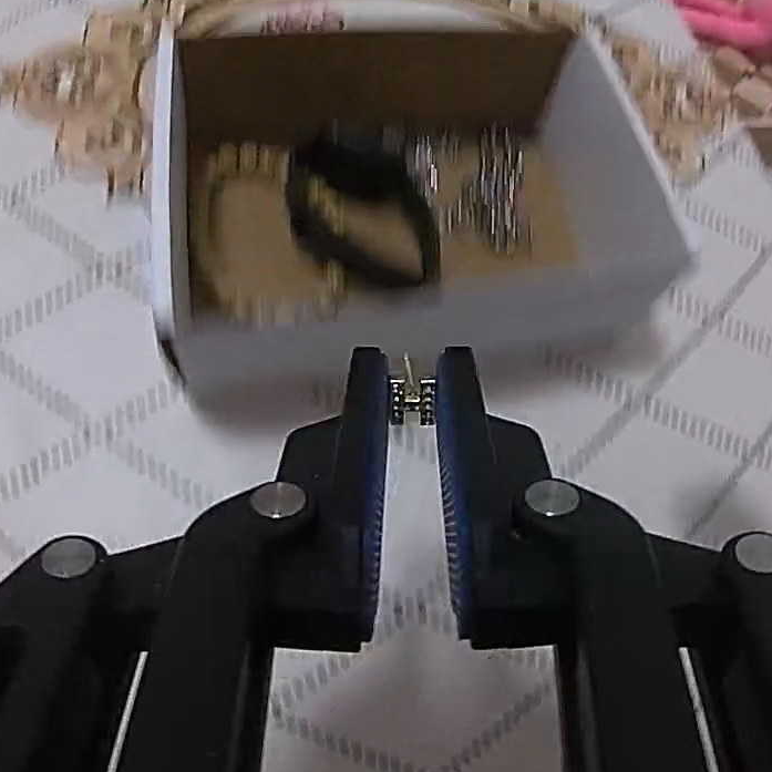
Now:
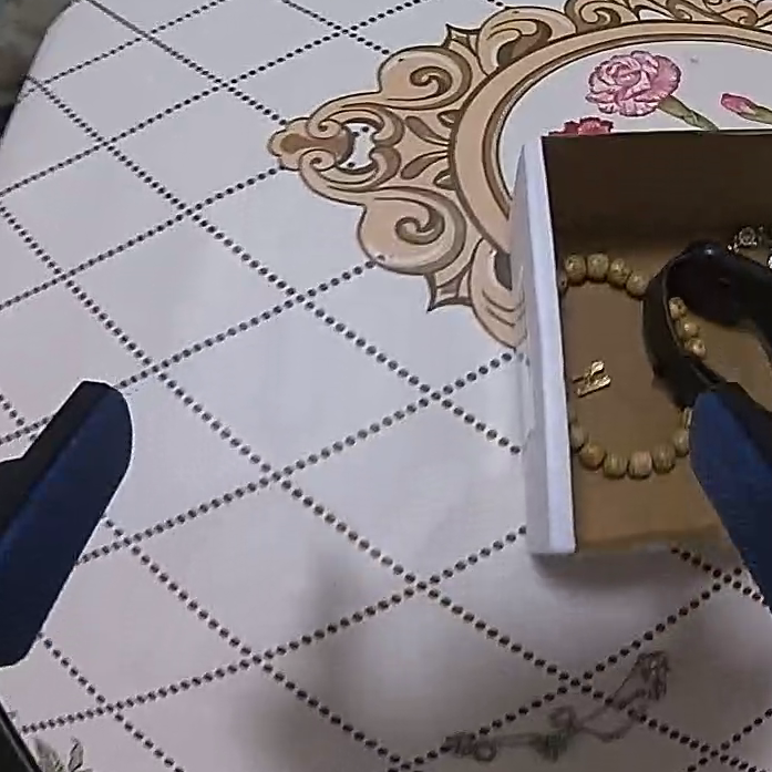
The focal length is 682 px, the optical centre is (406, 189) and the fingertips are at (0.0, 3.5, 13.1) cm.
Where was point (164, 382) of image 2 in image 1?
out of view
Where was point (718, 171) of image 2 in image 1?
[347, 71]
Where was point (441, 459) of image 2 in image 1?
[107, 319]
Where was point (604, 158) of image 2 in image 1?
[242, 62]
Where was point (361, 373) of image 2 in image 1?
[47, 257]
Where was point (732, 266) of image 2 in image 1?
[363, 145]
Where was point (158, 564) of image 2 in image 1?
out of view
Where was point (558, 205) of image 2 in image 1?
[197, 96]
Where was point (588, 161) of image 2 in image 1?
[229, 64]
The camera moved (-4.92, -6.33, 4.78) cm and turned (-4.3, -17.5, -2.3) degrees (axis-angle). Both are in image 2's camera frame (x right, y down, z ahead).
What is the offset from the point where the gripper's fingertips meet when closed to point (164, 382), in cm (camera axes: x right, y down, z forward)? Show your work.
In image 1: out of view, so can't triangulate
Depth ≈ 23.8 cm
Right of the camera ≈ -9.1 cm
Down from the camera ≈ 7.3 cm
From the fingertips = (right, down, depth) − fingertips = (-9.1, 7.3, 23.8) − (0.0, 3.5, 13.1) = (-9.1, 3.8, 10.7) cm
Between the fingers? no
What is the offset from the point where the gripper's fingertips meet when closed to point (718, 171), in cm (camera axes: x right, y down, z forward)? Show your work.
In image 1: (347, 71)
Lens distortion: too large to triangulate
Depth ≈ 21.5 cm
Right of the camera ≈ 10.6 cm
Down from the camera ≈ -0.6 cm
From the fingertips = (right, down, depth) − fingertips = (10.6, -0.6, 21.5) − (0.0, 3.5, 13.1) = (10.6, -4.1, 8.4) cm
Between the fingers? no
